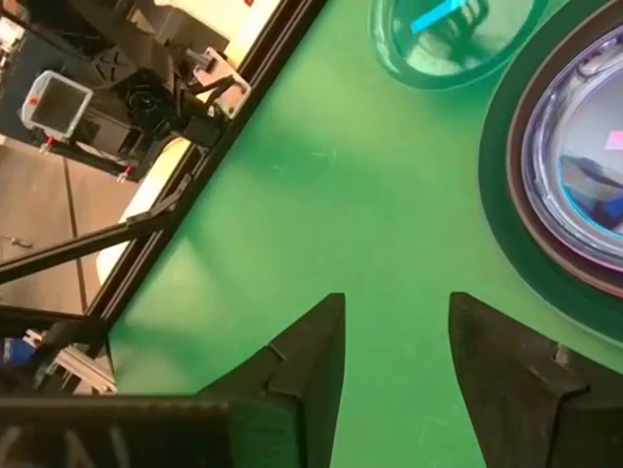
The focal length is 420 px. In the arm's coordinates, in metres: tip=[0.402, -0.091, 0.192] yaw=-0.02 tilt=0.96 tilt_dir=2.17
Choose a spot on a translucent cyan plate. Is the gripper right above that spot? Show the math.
Translucent cyan plate: at (444, 39)
Where the gripper would land: (582, 359)
Offset right in the picture ≈ -0.062 m
Offset up in the picture ≈ 0.280 m
Picture right, in the arm's axes = (cos(yaw), sin(yaw)) = (cos(-0.02), sin(-0.02)) = (1.000, -0.020)
Picture up, in the arm's axes = (-sin(yaw), cos(yaw)) = (0.020, 1.000)
Move = offset right × picture right + offset up × picture up = -0.062 × (1.000, -0.020) + 0.280 × (0.020, 1.000) = (-0.056, 0.281) m
Target = tip + move = (0.402, -0.091) + (-0.056, 0.281) = (0.346, 0.190) m
Distance to move = √((-0.056)² + 0.281²) = 0.287 m
Lined up (within 0.02 m)? 0.287 ≥ 0.02, so no
